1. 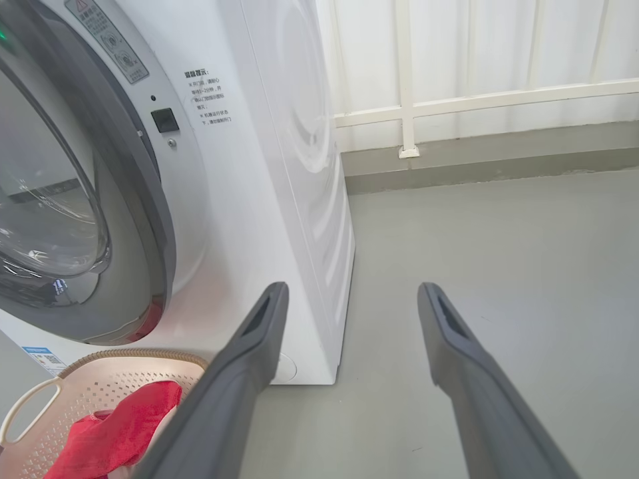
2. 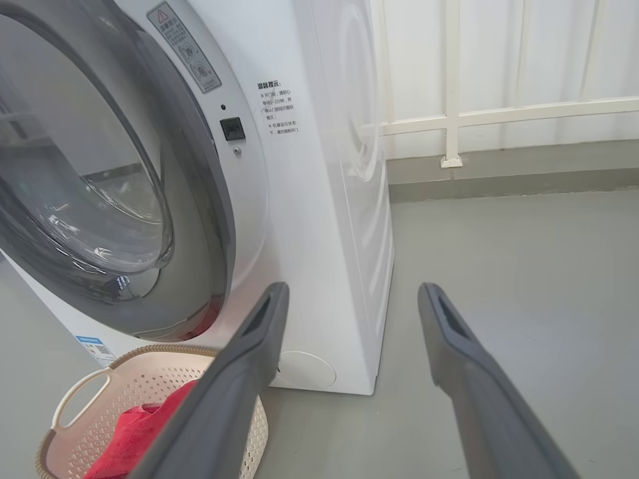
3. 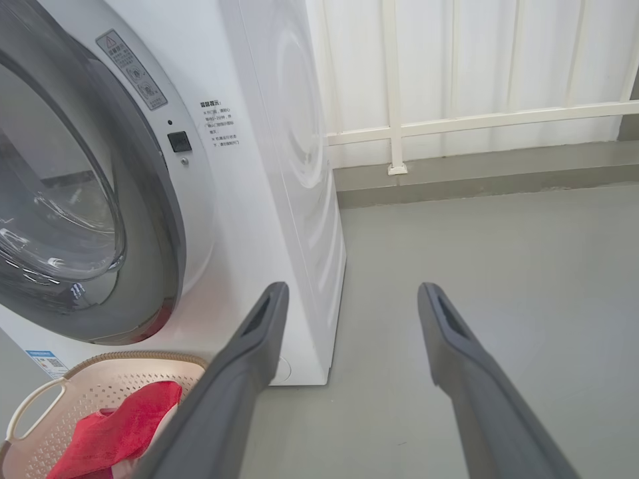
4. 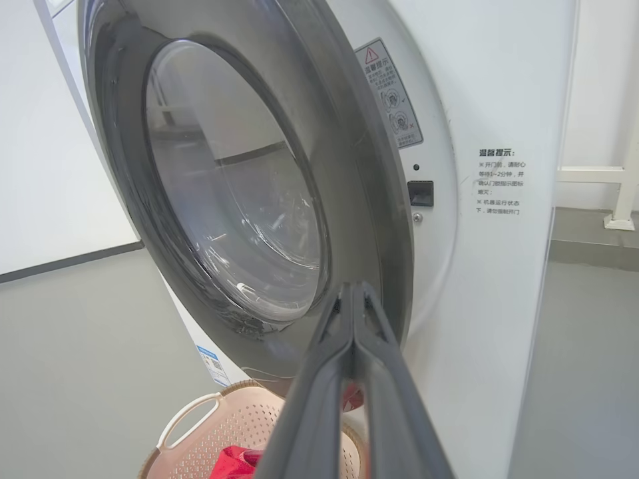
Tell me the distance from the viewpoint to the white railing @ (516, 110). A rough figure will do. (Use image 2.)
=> 90 cm
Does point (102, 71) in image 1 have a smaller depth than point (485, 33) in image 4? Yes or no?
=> no
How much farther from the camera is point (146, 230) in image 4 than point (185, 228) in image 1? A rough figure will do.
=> 6 cm
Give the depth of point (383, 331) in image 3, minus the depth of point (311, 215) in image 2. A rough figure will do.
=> 31 cm
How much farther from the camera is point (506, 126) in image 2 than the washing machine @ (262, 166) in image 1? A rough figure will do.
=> 73 cm
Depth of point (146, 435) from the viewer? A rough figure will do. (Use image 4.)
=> 63 cm
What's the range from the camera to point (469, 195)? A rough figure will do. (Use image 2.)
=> 99 cm
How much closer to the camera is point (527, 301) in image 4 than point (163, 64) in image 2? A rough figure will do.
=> 5 cm
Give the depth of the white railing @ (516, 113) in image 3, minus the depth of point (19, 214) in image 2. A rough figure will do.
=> 53 cm
